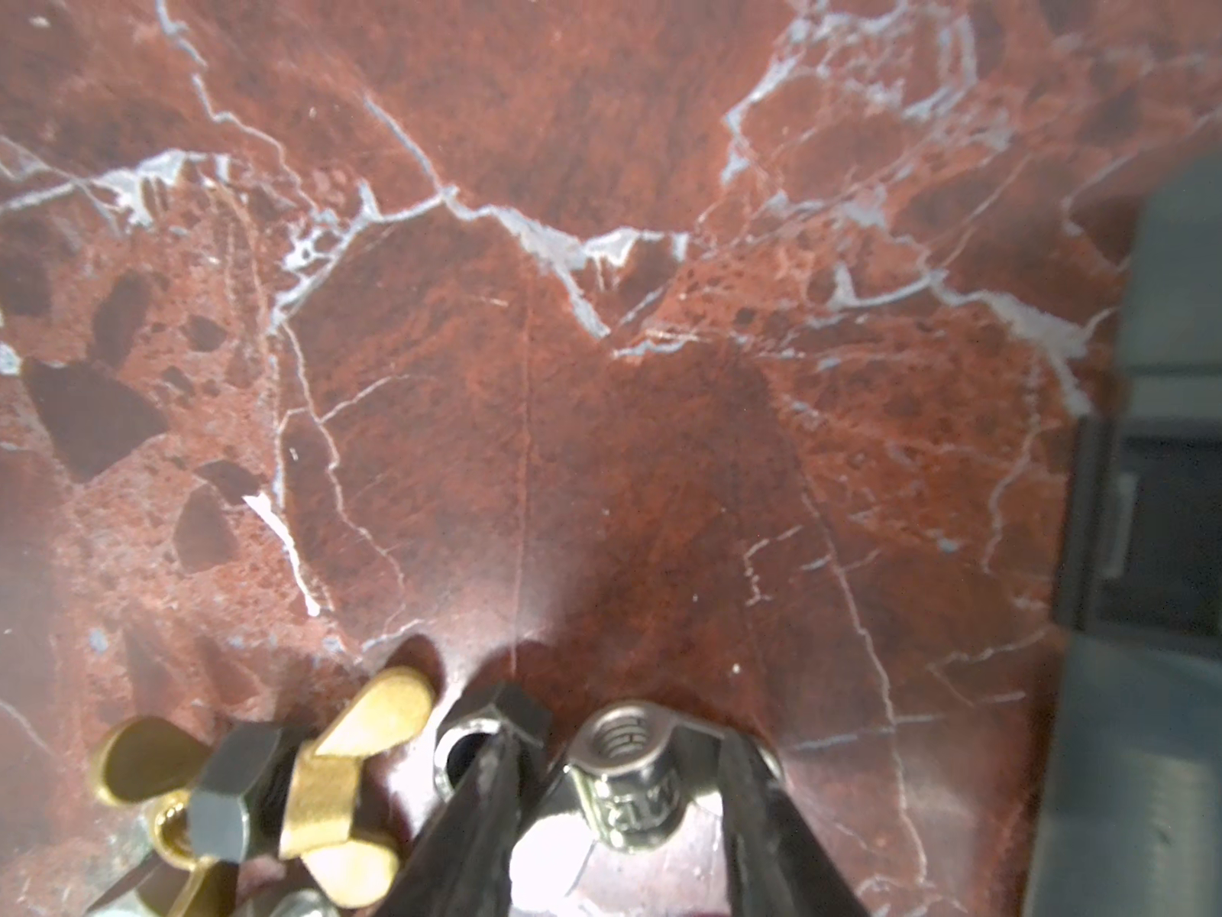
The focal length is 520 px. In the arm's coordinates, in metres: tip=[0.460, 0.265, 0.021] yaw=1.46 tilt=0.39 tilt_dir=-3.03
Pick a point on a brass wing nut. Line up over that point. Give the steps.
Brass wing nut: at (349, 854)
Going straight down, the gripper lands at: (621, 754)
Offset right in the picture: about -0.056 m
Offset up in the picture: about -0.025 m
Picture right, in the arm's axes = (cos(yaw), sin(yaw)) = (cos(1.46), sin(1.46)) = (0.111, 0.994)
Picture up, in the arm's axes = (-sin(yaw), cos(yaw)) = (-0.994, 0.111)
Move = offset right * picture right + offset up * picture up = -0.056 * (0.111, 0.994) + (-0.025) * (-0.994, 0.111) = (0.019, -0.058) m
New position = tip + move = (0.460, 0.265) + (0.019, -0.058) = (0.479, 0.207) m
Length of the move = sqrt(0.019^2 + (-0.058)^2) = 0.061 m
Already lined up (within 0.02 m)? 0.061 >= 0.02, so no
